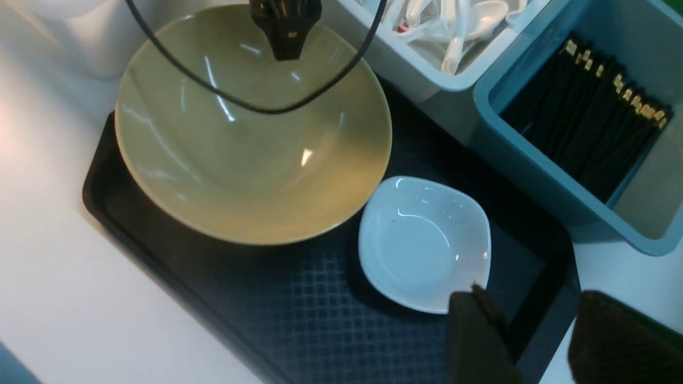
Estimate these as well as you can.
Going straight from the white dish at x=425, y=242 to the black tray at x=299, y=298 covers 5 inches.
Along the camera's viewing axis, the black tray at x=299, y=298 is 17 inches out.
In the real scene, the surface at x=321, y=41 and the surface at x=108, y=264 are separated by 10 inches, point to point.
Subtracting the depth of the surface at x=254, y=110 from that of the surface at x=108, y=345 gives -3 inches.
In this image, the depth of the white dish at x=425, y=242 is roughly 18 inches.
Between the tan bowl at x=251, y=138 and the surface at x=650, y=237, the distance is 15 inches.
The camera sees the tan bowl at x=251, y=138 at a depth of 18 inches.
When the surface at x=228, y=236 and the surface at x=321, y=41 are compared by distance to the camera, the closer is the surface at x=228, y=236.
